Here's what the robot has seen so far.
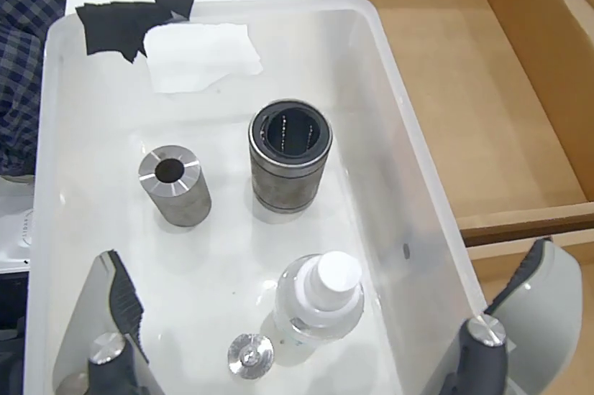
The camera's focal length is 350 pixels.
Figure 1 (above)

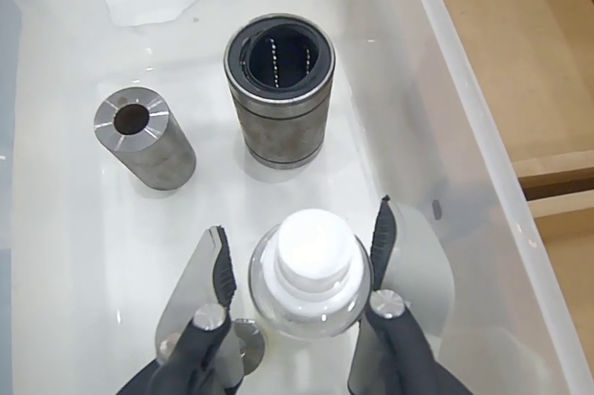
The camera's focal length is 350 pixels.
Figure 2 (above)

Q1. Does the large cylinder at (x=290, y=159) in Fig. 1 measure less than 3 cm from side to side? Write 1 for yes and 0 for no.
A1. 0

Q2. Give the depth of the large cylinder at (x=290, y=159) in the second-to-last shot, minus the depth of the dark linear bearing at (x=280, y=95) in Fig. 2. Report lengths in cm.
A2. 5.2 cm.

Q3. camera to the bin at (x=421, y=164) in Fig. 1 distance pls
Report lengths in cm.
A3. 18.1 cm.

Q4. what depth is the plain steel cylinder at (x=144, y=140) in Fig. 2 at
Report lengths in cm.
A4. 16.8 cm.

